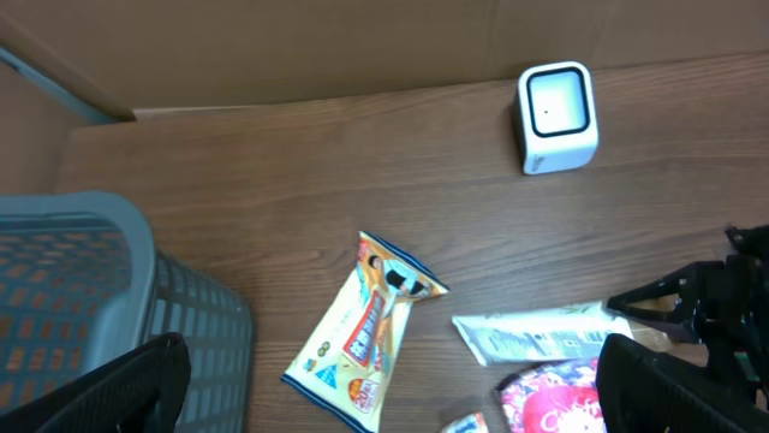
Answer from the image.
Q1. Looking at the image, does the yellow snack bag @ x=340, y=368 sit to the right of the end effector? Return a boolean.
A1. False

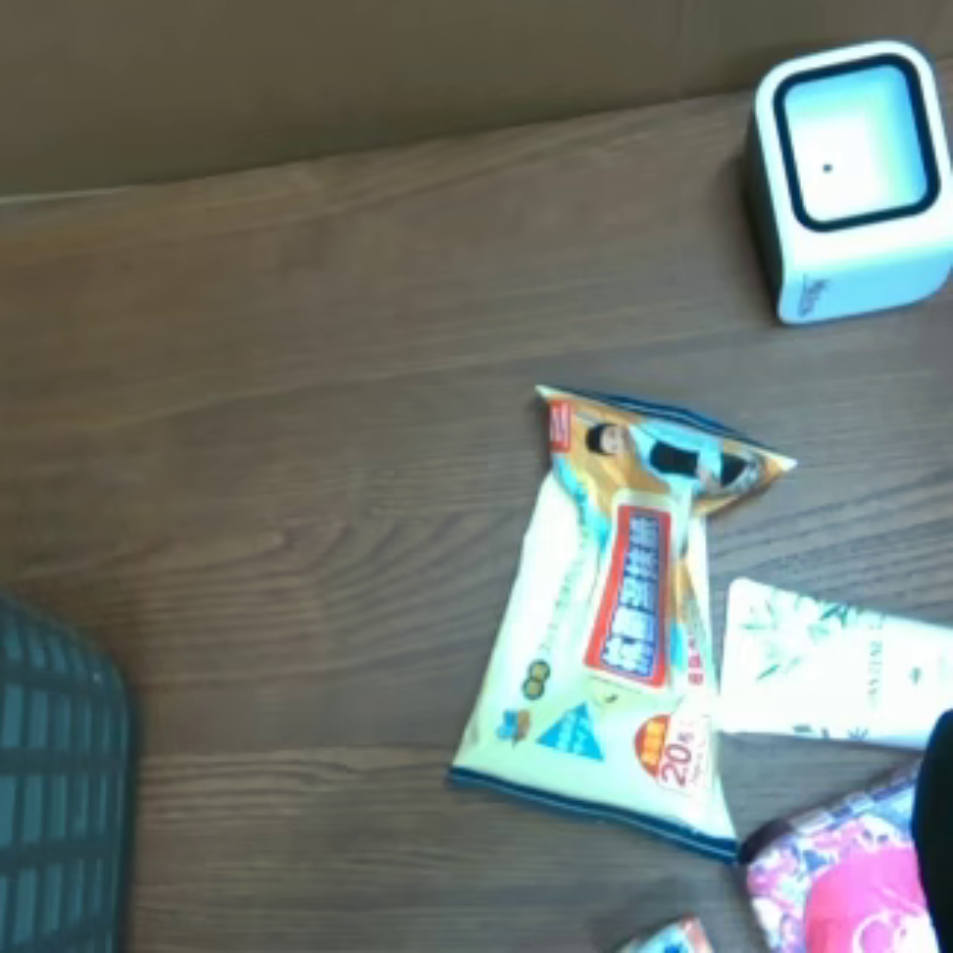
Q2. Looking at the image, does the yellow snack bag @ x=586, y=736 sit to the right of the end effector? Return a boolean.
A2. True

